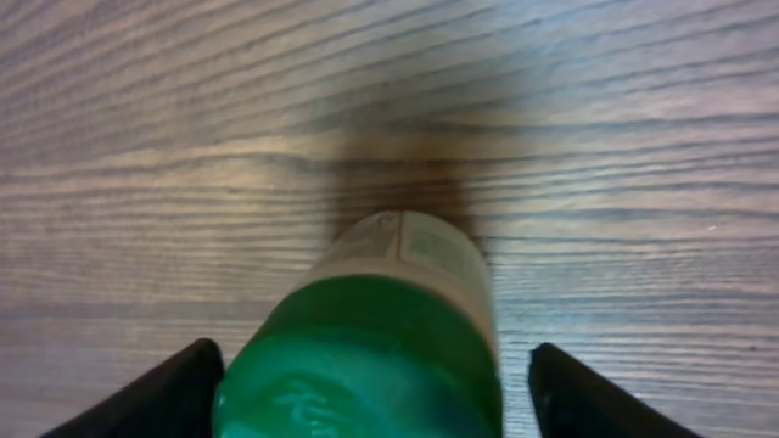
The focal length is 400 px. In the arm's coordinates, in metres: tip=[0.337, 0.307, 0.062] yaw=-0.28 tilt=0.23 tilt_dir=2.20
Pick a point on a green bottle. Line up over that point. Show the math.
Green bottle: pixel (377, 353)
Where the gripper would land: (417, 257)
Offset right in the image ≈ 0.003 m
Offset up in the image ≈ 0.018 m (measured parallel to the ground, though from here the point appears below the landing spot)
Image right, in the arm's axes = (cos(yaw), sin(yaw)) = (cos(-0.28), sin(-0.28)) = (0.961, -0.276)
Image up, in the arm's axes = (-sin(yaw), cos(yaw)) = (0.276, 0.961)
Move = offset right * image right + offset up * image up = 0.003 * (0.961, -0.276) + 0.018 * (0.276, 0.961) = (0.008, 0.016) m
Goal = tip + move = (0.337, 0.307) + (0.008, 0.016) = (0.345, 0.323) m
Length of the move = sqrt(0.008^2 + 0.016^2) = 0.018 m
Lined up already (within 0.02 m)? 0.018 < 0.02, so yes
